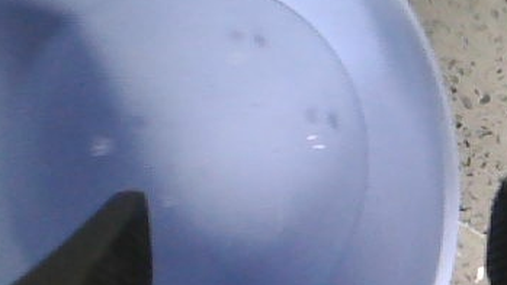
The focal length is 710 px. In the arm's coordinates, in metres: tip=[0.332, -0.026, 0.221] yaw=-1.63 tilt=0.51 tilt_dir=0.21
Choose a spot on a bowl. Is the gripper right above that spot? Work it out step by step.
Bowl: pixel (106, 19)
Spot straight below the gripper: (365, 198)
Offset right in the picture ≈ -0.078 m
Offset up in the picture ≈ 0.053 m
Picture right, in the arm's axes = (cos(yaw), sin(yaw)) = (cos(-1.63), sin(-1.63)) = (-0.059, -0.998)
Picture up, in the arm's axes = (-sin(yaw), cos(yaw)) = (0.998, -0.059)
Move = offset right · picture right + offset up · picture up = -0.078 · (-0.059, -0.998) + 0.053 · (0.998, -0.059) = (0.057, 0.075) m
New position = tip + move = (0.332, -0.026) + (0.057, 0.075) = (0.389, 0.049) m
Length of the move = √(0.057² + 0.075²) = 0.094 m
Lined up (within 0.02 m)? 0.094 ≥ 0.02, so no
